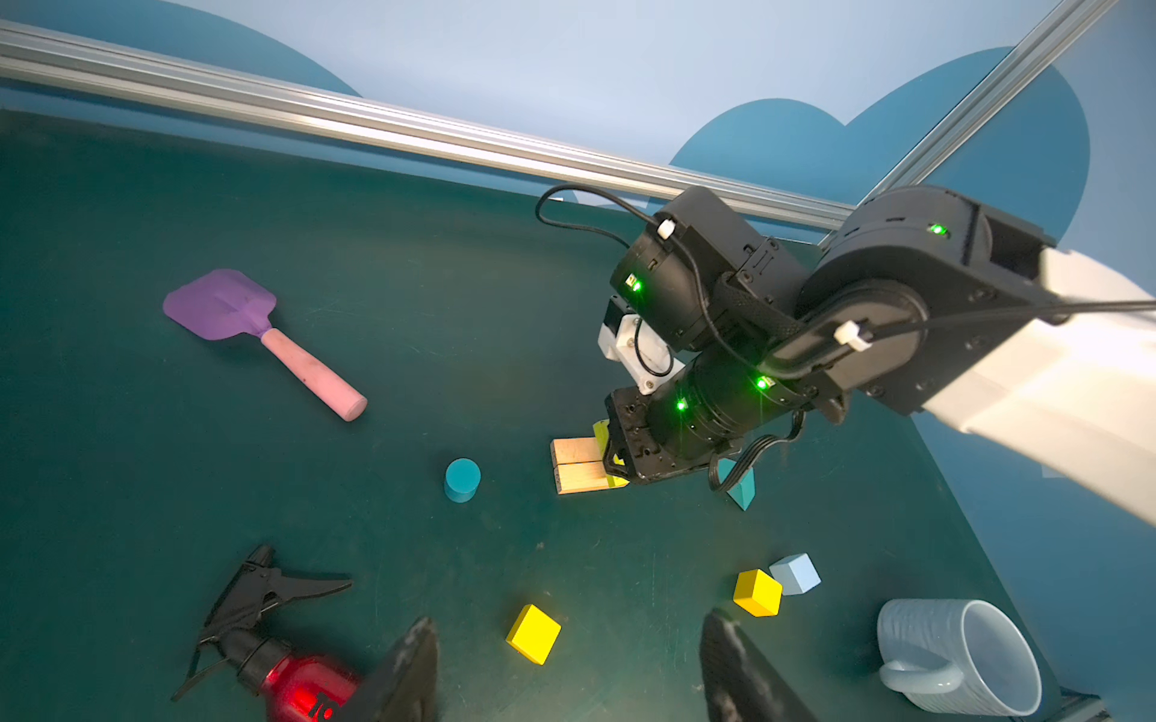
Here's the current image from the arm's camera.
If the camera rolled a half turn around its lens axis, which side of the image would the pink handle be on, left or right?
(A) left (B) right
B
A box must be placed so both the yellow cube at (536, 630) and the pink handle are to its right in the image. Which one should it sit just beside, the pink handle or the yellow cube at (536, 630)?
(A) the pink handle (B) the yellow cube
A
